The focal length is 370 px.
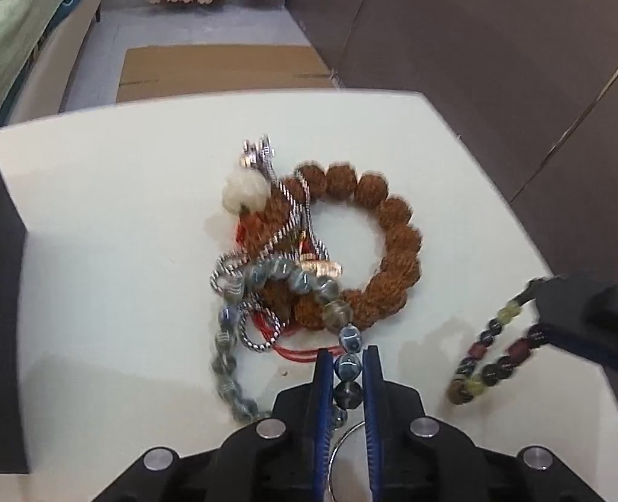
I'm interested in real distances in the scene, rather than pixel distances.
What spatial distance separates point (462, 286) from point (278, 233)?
106 millimetres

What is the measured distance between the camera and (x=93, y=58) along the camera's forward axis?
3.223 feet

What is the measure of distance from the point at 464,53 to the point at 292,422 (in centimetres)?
78.7

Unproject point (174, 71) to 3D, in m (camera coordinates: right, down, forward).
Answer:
(-0.429, -0.553, 0.999)

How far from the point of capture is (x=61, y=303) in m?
0.136

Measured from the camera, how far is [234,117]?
226 mm

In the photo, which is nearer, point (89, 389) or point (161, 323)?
point (89, 389)

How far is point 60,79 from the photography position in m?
0.661

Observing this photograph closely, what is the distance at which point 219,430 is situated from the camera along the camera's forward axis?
0.125 meters

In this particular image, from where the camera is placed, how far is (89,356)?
0.418 feet

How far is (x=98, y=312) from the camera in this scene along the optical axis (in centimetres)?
13.9

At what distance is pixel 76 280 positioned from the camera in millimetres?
144

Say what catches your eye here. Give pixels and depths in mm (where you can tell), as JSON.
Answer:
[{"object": "grey-blue bead bracelet", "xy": [288, 277]}, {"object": "brown seed-bead bracelet", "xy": [378, 235]}, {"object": "white carved bead", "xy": [246, 193], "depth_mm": 148}, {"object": "silver rope chain", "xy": [288, 223]}, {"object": "white table", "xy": [108, 211], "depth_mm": 167}]

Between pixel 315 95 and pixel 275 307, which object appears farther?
pixel 315 95

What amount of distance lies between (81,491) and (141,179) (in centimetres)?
15.2

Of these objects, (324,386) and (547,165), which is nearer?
(324,386)

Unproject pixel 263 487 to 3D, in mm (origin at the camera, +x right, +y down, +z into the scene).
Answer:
(-10, 45, 60)

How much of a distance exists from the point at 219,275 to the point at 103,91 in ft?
3.412
